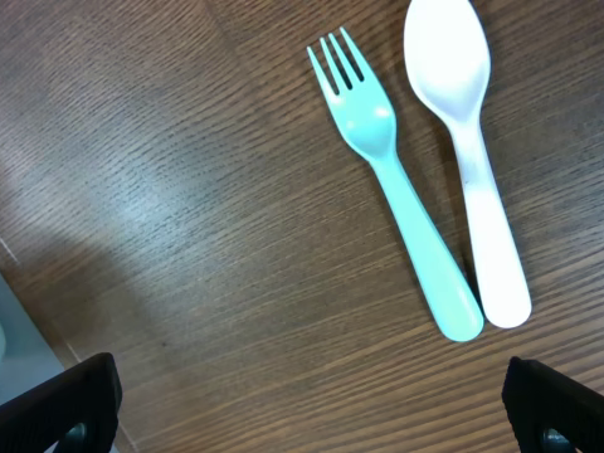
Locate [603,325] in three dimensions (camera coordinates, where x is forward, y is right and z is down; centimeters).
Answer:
(19.3, 14.9, 4.9)

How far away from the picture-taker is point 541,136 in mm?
174

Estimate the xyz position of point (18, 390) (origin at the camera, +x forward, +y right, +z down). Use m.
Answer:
(0.287, -0.193, 0.112)

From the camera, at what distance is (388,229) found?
7.89 inches

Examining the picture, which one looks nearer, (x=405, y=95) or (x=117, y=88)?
(x=405, y=95)

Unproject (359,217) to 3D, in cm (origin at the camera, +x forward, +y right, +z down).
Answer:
(20.2, 2.9, -0.5)

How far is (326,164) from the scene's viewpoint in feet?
0.647

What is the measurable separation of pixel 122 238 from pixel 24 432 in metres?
0.178

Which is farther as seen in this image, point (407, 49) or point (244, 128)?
point (244, 128)

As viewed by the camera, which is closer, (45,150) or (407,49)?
(407,49)

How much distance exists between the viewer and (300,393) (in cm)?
24.1

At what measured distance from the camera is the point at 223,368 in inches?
9.70

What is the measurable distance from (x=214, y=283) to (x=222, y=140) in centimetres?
7.9

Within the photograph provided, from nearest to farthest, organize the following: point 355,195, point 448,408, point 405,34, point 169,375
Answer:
1. point 405,34
2. point 355,195
3. point 448,408
4. point 169,375

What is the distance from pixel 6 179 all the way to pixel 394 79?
8.62 inches

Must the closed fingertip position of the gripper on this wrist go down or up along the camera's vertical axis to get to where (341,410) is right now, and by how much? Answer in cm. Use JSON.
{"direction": "down", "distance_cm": 7.4}

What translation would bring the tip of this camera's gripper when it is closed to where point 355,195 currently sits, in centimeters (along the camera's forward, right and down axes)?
(10.4, 2.2, -5.0)

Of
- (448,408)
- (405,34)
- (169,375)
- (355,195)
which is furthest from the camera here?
(169,375)

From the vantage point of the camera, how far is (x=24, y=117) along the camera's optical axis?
22.3 centimetres

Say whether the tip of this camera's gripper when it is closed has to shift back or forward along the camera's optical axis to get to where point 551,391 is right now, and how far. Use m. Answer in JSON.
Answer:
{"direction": "back", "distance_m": 0.020}

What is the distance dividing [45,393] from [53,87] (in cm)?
19.2

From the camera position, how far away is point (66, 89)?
0.698 feet

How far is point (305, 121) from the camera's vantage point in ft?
0.633

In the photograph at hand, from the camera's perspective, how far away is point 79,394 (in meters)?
0.080

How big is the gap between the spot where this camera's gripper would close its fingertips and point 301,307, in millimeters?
129

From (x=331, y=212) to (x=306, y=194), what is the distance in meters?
0.015

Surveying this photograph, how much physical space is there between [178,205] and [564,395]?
191 millimetres
